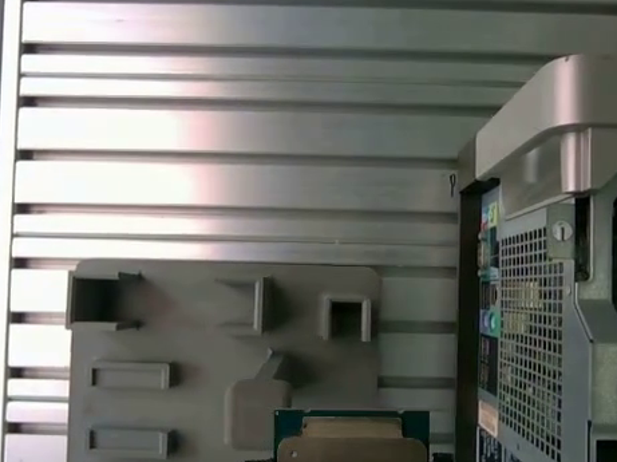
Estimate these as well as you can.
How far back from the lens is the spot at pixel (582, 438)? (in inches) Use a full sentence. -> From the viewpoint of this photo, the spot at pixel (582, 438) is 8.3 inches away.
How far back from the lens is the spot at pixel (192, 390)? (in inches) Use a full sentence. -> From the viewpoint of this photo, the spot at pixel (192, 390) is 14.6 inches away.
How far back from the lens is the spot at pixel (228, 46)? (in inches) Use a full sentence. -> From the viewpoint of this photo, the spot at pixel (228, 46) is 16.0 inches away.
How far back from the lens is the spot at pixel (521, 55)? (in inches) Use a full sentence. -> From the viewpoint of this photo, the spot at pixel (521, 55) is 15.7 inches away.
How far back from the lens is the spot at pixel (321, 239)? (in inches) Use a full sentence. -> From the viewpoint of this photo, the spot at pixel (321, 239) is 15.3 inches away.
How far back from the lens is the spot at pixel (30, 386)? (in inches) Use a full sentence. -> From the viewpoint of this photo, the spot at pixel (30, 386) is 15.0 inches away.
